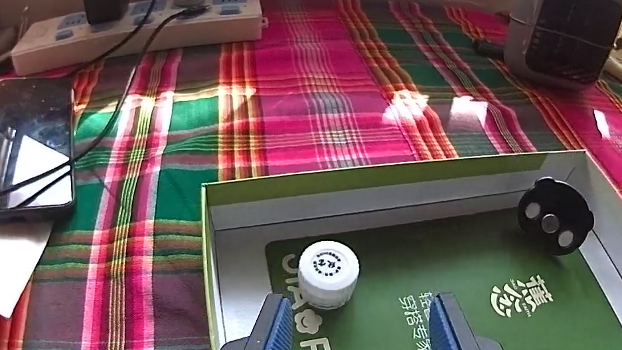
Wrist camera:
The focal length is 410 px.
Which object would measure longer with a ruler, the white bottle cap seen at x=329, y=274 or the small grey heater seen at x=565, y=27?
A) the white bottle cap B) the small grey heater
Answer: B
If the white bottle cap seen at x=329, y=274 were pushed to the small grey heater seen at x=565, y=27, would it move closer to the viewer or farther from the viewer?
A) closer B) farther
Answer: B
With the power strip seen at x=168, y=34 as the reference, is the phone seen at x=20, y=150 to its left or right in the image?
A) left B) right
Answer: A
